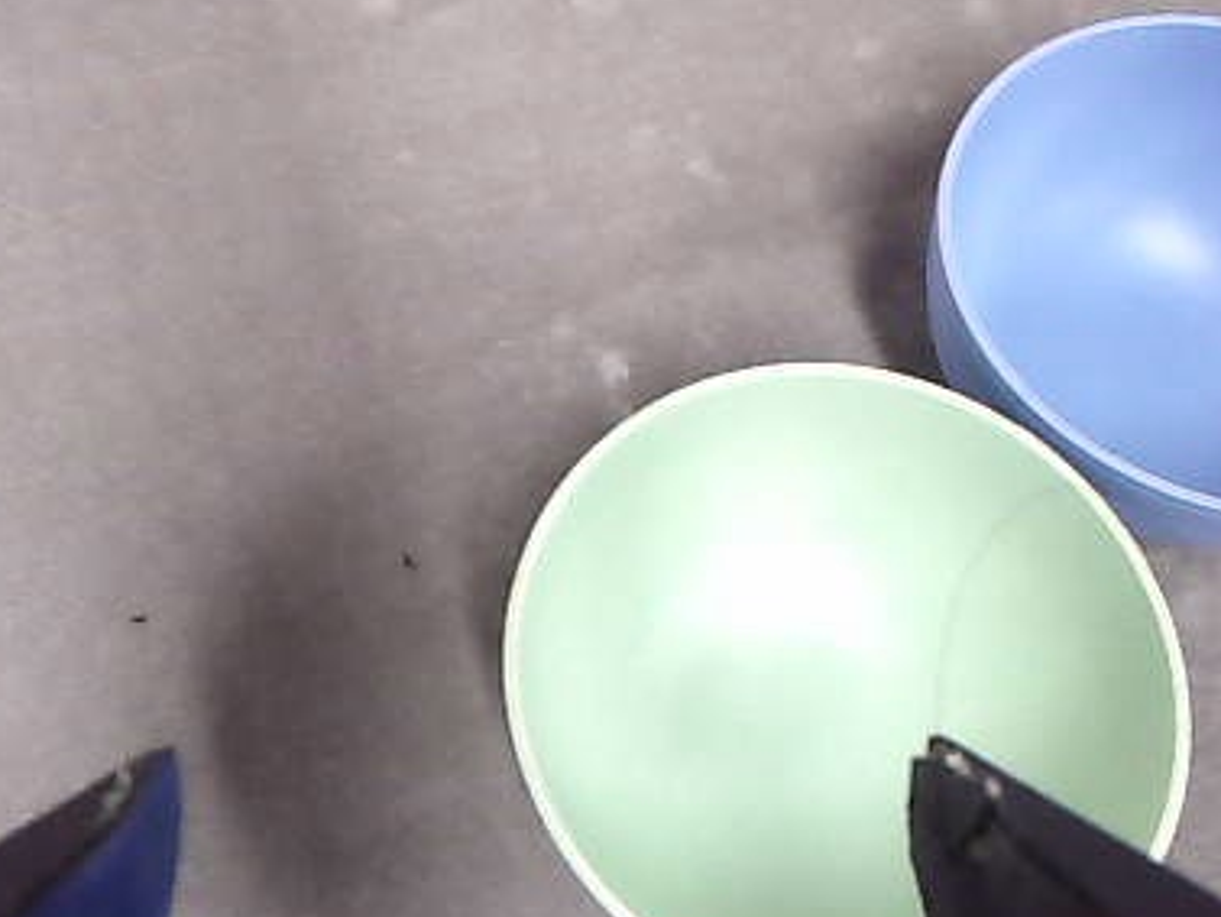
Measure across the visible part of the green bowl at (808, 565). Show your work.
True size ≈ 14.8 cm
Edge pixels: (582, 875), (1086, 489)
Size in pixels = √((1086 − 582)² + (875 − 489)²) = 635 px
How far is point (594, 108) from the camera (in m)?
0.484
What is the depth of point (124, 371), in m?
0.438
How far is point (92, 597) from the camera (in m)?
0.408
